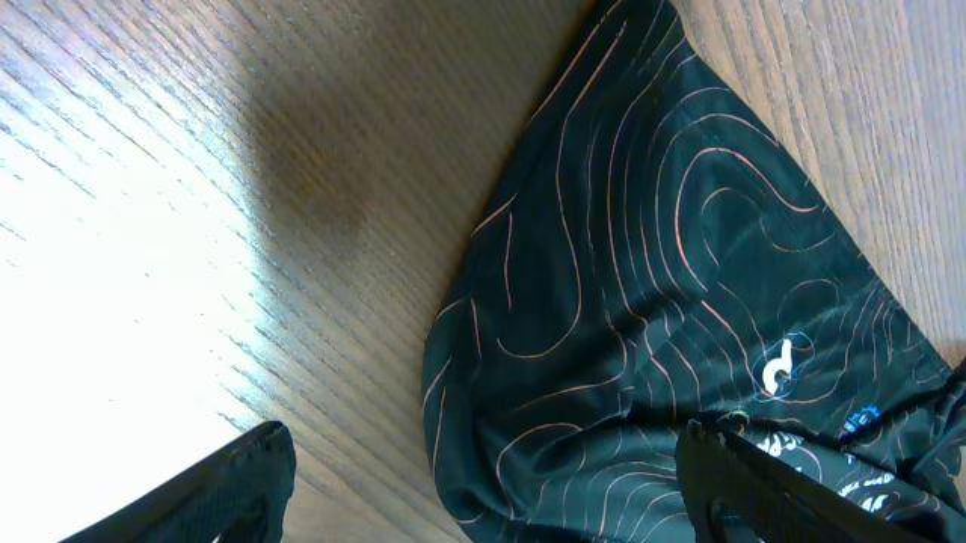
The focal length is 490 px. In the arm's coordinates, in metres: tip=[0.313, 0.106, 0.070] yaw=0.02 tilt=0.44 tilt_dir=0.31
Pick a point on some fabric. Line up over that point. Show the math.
Fabric: pixel (669, 299)
Spot straight below the gripper: (383, 297)
Offset right in the image ≈ 0.125 m
Offset up in the image ≈ -0.018 m
Image right, in the arm's axes = (cos(yaw), sin(yaw)) = (cos(0.02), sin(0.02)) = (1.000, 0.020)
Image up, in the arm's axes = (-sin(yaw), cos(yaw)) = (-0.020, 1.000)
Move = offset right × image right + offset up × image up = 0.125 × (1.000, 0.020) + (-0.018) × (-0.020, 1.000) = (0.125, -0.015) m
Target = tip + move = (0.313, 0.106) + (0.125, -0.015) = (0.438, 0.091) m
Distance to move = √(0.125² + (-0.015)²) = 0.126 m
Lined up to begin with (within 0.02 m)? 0.126 ≥ 0.02, so no
